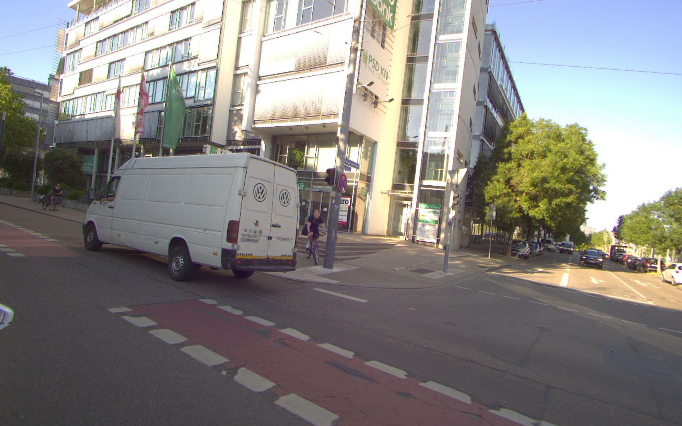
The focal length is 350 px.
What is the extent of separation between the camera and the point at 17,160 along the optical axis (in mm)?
33731

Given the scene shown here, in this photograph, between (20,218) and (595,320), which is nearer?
(595,320)

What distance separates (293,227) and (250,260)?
1344 millimetres

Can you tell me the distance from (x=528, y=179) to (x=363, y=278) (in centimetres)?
1802

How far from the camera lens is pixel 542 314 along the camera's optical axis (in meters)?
8.35

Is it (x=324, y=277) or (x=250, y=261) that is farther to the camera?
(x=324, y=277)

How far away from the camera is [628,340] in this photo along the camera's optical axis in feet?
22.2

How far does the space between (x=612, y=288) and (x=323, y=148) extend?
1888 centimetres

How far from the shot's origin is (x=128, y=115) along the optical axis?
37.4m

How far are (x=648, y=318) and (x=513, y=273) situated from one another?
293 inches

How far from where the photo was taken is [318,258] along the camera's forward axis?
1237 cm

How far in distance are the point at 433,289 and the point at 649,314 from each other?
21.9 feet

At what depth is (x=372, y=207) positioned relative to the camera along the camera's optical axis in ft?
81.1

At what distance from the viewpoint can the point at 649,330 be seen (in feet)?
26.4

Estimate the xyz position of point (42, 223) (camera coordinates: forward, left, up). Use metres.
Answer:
(14.68, 12.56, -0.03)

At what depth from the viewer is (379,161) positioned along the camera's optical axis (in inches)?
988

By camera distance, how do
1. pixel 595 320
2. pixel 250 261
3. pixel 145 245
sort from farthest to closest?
pixel 595 320 → pixel 145 245 → pixel 250 261

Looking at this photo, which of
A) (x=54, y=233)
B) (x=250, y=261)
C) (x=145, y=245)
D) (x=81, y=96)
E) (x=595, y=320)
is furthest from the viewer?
(x=81, y=96)

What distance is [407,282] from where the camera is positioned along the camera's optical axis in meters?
10.8

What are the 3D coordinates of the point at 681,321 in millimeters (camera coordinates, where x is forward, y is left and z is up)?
(10091, -9752, -2739)

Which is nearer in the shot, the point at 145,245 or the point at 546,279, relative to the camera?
the point at 145,245

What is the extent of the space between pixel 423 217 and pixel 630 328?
50.4 ft

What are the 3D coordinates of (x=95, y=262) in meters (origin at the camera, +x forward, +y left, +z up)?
(7.67, 5.40, -0.84)
